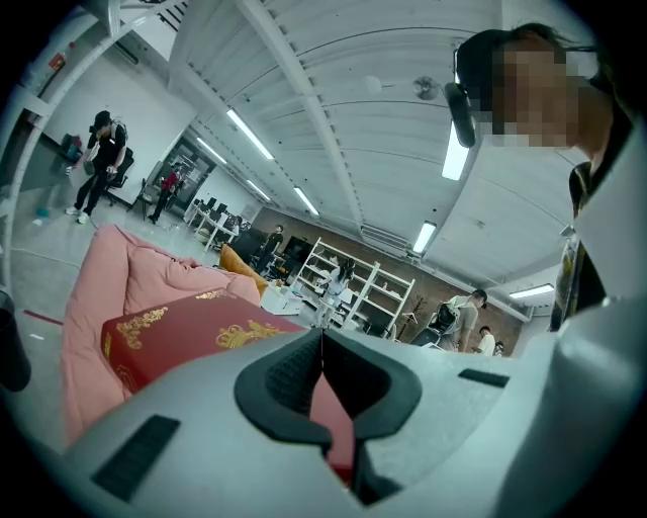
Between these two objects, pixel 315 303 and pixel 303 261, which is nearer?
pixel 315 303

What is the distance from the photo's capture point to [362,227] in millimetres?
4243

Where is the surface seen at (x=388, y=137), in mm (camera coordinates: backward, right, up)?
(-1561, 839, 1534)

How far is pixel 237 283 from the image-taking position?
617mm

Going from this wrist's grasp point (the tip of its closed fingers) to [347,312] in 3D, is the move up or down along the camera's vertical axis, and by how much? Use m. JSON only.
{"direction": "down", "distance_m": 1.365}

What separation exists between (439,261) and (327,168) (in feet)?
12.12

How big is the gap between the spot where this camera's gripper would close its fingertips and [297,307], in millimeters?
3217

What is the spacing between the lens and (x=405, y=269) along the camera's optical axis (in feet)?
13.08

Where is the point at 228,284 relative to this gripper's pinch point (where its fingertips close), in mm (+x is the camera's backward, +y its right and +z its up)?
(-482, -412, -66)

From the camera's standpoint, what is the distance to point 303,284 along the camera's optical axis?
4.54 meters

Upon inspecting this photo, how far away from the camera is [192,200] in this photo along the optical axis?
13.561 feet

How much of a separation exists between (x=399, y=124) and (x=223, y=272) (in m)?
2.19

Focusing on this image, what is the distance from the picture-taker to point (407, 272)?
3.94 m

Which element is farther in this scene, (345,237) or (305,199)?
(345,237)

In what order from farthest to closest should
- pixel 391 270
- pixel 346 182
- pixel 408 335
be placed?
pixel 391 270
pixel 408 335
pixel 346 182

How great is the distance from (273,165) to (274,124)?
4.352 feet

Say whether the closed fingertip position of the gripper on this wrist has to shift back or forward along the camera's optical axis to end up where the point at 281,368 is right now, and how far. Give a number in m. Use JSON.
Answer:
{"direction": "back", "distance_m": 0.044}

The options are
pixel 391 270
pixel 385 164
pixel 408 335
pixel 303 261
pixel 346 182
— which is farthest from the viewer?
pixel 303 261

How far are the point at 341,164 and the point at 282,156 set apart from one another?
5.362 ft

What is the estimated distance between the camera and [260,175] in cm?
454.2

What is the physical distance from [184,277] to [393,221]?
12.401 ft

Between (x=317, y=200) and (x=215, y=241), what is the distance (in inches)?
122.62

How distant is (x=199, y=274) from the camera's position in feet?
1.52

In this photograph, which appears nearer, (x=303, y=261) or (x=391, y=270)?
(x=391, y=270)

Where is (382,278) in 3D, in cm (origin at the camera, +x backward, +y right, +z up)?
(-391.0, 160.0, -57.7)

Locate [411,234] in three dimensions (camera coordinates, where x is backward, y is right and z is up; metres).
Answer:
(-3.405, 2.177, 0.563)

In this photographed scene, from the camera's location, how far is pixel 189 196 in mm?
4049
